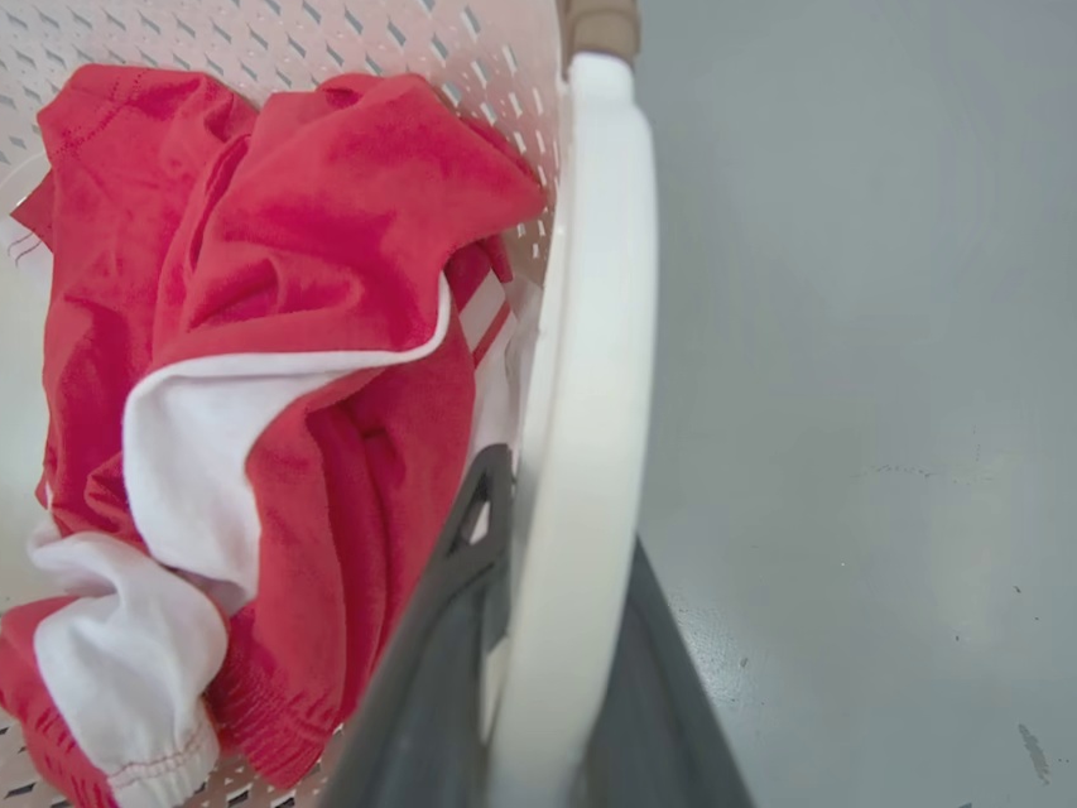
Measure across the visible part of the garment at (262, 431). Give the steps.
Real size ~ 14.3 cm
Edges: (247, 759), (278, 94)
Apparent size = sqrt((278 - 247)**2 + (759 - 94)**2) = 666 px
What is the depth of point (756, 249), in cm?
20.5
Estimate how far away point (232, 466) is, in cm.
11.2
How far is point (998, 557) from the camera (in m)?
0.186
